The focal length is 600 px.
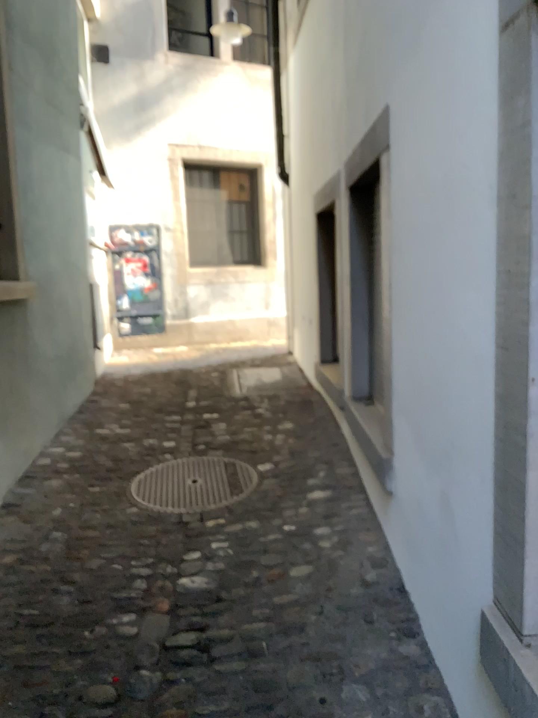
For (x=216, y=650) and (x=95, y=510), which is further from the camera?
(x=95, y=510)

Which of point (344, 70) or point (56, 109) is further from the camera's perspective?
point (56, 109)

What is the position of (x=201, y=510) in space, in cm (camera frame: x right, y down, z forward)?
(-33, 74, 291)

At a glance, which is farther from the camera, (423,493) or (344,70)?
(344,70)

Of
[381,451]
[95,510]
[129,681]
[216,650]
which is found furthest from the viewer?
[95,510]

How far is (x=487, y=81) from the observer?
120 centimetres

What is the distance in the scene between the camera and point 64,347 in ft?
14.0

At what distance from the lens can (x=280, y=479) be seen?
320cm

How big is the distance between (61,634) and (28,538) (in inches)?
29.8

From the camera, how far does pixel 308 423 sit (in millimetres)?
4094

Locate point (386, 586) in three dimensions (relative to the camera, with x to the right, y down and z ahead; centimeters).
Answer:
(42, 82, 217)

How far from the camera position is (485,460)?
51.6 inches

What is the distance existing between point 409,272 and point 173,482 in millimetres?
1901

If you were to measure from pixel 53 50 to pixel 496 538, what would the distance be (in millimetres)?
4478

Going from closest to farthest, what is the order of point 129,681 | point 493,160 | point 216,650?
point 493,160, point 129,681, point 216,650

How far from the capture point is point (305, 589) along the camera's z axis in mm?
2203

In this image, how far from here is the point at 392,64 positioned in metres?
2.03

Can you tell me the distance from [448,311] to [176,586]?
1.48 m

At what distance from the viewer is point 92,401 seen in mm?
4723

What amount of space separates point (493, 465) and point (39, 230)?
3.48 metres

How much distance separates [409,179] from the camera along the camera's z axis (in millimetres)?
1869

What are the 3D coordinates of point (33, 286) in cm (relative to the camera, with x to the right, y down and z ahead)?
(-137, -41, 348)

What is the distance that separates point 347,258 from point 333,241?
62 cm
